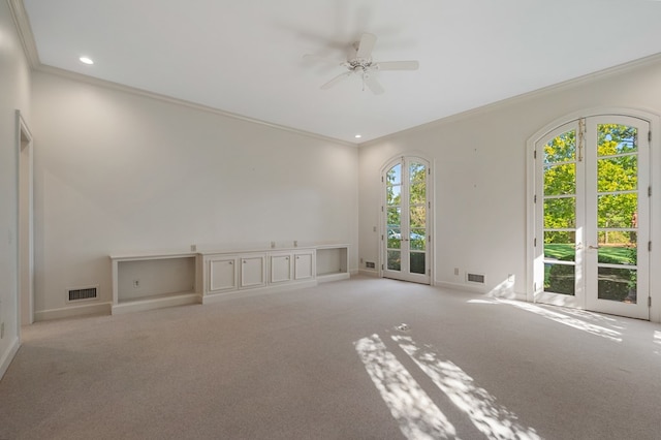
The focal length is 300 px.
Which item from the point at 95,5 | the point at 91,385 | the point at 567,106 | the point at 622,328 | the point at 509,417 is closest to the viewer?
the point at 509,417

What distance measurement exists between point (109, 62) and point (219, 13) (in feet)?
6.06

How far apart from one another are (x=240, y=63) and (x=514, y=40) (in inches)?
125

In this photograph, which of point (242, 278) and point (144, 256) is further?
point (242, 278)

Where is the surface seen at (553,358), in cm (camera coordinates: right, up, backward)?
(202, -126, -274)

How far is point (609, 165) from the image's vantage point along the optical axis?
4043 mm

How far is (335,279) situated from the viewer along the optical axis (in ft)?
21.4

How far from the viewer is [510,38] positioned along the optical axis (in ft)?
10.7

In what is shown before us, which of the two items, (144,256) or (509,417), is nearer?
(509,417)

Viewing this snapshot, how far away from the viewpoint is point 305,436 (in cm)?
172

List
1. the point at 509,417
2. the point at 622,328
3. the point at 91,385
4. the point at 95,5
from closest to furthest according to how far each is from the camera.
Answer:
the point at 509,417 → the point at 91,385 → the point at 95,5 → the point at 622,328

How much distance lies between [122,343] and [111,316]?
46.5 inches

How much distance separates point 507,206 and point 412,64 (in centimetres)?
304

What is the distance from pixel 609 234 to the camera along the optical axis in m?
4.01

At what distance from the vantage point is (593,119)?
4.14 meters

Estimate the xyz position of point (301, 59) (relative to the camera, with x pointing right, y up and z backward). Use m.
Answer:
(-0.36, 1.96, -3.69)

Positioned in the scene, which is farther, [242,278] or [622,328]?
[242,278]

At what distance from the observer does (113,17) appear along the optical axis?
9.65 ft

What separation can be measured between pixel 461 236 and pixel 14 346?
6075 mm

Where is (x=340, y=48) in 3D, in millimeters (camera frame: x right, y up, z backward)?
(113, 1976, -3465)

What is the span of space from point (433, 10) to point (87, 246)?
5.02 metres

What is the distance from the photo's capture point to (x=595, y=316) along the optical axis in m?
3.92

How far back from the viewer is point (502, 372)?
2484 mm
